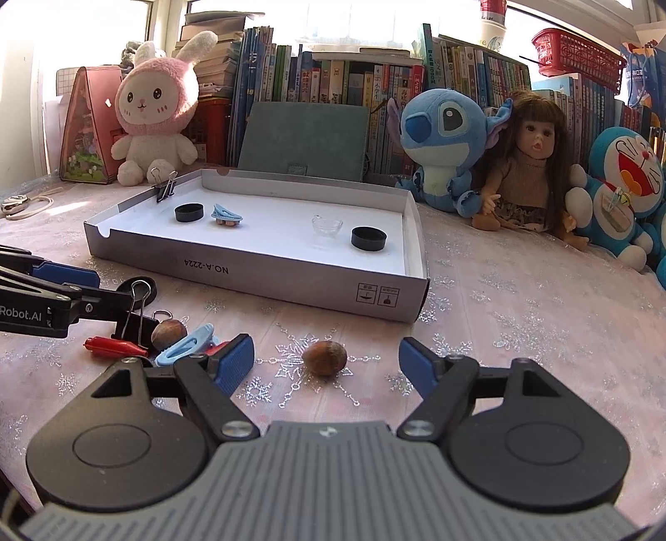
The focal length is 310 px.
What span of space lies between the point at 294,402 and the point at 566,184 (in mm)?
493

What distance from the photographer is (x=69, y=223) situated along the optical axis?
29.4 cm

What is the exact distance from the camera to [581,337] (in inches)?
7.59

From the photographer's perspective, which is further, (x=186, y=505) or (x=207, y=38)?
(x=207, y=38)

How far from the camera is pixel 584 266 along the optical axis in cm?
31.3

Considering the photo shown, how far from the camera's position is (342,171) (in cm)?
48.5

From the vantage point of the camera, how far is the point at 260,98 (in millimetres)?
518

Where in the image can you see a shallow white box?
(267,277)

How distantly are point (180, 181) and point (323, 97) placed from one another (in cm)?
31.9

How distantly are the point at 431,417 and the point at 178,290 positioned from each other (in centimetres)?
20.3

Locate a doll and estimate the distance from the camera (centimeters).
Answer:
(529,167), 38.7 centimeters

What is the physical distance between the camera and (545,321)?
0.212 metres

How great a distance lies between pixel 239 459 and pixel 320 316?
15.7 cm

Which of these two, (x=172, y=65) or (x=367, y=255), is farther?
(x=172, y=65)

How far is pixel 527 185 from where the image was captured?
1.300 feet

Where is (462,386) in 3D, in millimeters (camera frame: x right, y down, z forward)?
(35, 32, 72)

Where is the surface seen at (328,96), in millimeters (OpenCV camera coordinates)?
(-1, -317, 525)

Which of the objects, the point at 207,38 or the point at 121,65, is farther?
the point at 121,65

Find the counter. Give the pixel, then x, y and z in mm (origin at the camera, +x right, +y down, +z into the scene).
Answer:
(520, 300), at (172, 31, 240)

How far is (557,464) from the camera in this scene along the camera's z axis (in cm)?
3.7
